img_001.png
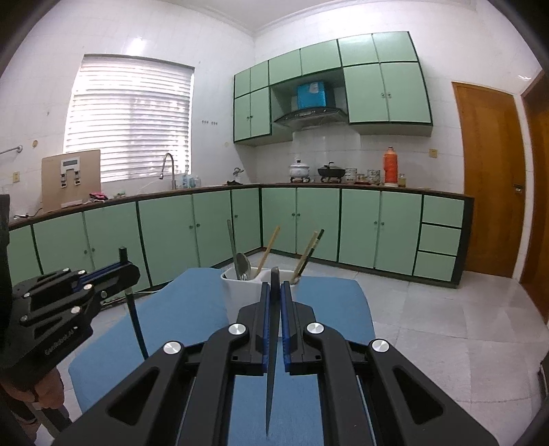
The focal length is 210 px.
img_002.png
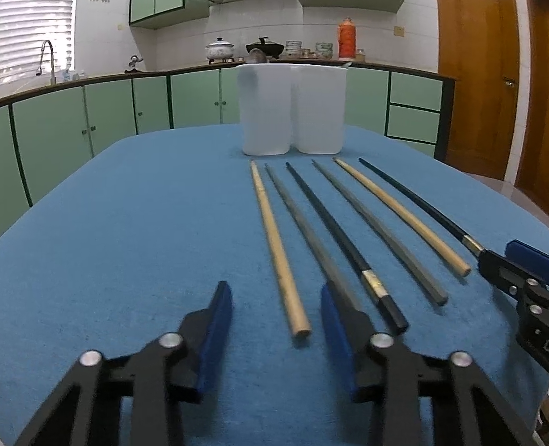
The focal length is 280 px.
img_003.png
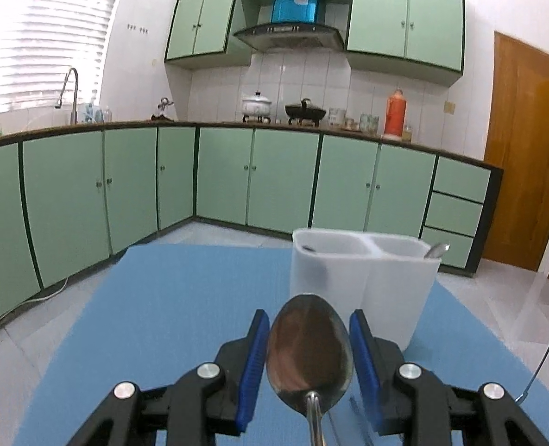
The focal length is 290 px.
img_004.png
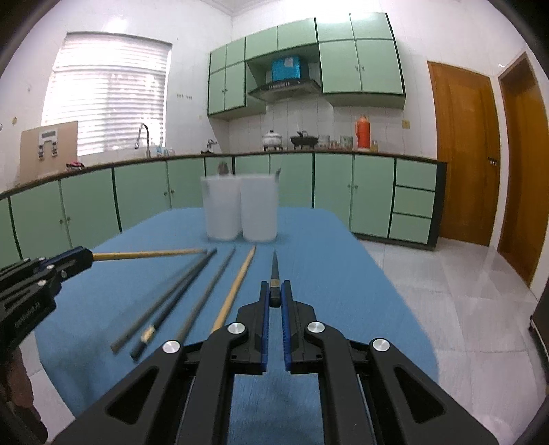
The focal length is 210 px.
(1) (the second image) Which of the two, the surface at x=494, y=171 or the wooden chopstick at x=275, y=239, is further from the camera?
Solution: the surface at x=494, y=171
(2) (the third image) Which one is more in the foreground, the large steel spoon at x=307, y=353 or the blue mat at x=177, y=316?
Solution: the large steel spoon
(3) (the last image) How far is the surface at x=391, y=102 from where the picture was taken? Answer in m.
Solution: ~1.52 m
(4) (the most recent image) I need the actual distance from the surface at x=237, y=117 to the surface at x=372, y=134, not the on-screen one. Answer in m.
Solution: ~1.78 m
